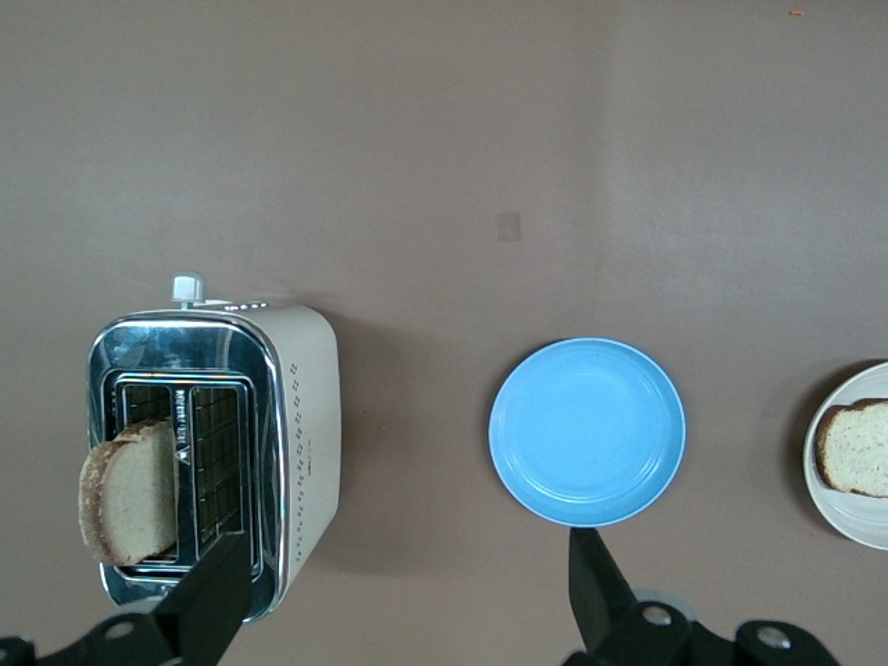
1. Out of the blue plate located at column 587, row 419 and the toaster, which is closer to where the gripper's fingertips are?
the toaster
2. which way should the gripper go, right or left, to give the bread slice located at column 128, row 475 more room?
right
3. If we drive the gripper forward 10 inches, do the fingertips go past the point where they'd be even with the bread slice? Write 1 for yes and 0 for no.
1
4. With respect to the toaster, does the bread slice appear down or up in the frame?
down
